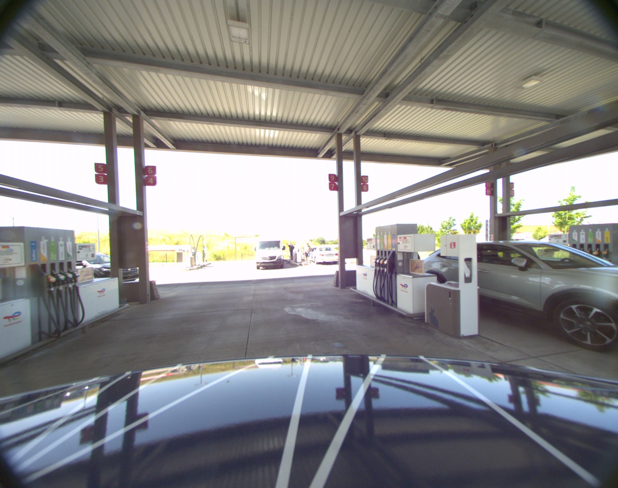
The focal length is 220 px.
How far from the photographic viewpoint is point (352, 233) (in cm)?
797

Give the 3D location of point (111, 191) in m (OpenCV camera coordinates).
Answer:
(-5.68, -1.56, 6.21)

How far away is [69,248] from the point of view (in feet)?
13.8

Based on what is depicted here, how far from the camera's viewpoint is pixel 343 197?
25.0 ft

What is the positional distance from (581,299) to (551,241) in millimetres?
6523

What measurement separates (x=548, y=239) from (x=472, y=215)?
24.7 metres

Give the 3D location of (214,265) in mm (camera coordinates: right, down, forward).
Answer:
(-8414, 1711, 19151)

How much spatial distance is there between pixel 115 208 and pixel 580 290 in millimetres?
10121

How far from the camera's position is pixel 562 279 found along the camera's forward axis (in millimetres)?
3310

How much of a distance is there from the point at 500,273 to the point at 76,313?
8067 millimetres

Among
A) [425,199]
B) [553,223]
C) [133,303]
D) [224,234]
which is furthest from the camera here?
[224,234]

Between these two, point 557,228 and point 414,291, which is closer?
point 414,291

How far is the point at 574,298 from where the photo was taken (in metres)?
3.03

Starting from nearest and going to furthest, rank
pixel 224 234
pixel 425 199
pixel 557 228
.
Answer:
1. pixel 425 199
2. pixel 557 228
3. pixel 224 234

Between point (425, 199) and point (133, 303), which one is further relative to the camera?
point (133, 303)

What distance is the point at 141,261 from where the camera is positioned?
20.8 feet

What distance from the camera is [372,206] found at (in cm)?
530

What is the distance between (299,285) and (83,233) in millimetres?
58093

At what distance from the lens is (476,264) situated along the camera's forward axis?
3.34m

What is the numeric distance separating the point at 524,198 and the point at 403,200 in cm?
2559

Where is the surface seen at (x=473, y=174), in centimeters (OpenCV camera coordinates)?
(209, -92, 277)

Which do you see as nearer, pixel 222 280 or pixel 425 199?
pixel 425 199

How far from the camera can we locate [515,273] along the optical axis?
3799 millimetres
